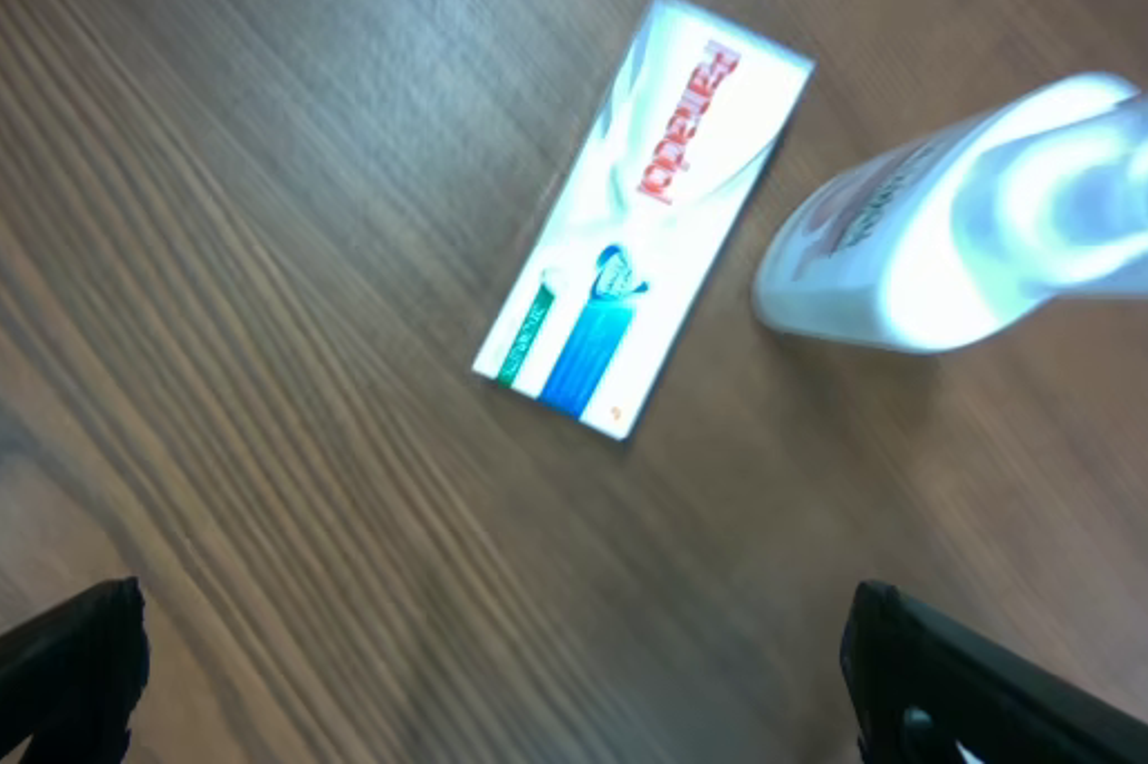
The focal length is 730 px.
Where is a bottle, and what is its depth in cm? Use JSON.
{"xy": [1037, 206], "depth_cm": 12.3}
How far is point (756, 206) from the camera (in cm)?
23.4
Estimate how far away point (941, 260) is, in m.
0.141
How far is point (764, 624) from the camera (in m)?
0.247
